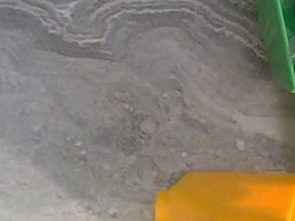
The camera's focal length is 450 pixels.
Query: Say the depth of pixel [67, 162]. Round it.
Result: Approx. 5 in
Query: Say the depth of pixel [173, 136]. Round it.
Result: Approx. 5 in
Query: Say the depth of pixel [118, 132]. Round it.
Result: Approx. 5 in
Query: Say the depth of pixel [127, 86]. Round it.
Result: Approx. 5 in
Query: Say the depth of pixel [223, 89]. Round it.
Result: Approx. 4 in
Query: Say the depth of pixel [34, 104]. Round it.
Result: Approx. 5 in
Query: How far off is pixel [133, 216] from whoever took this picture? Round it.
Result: Approx. 5 in
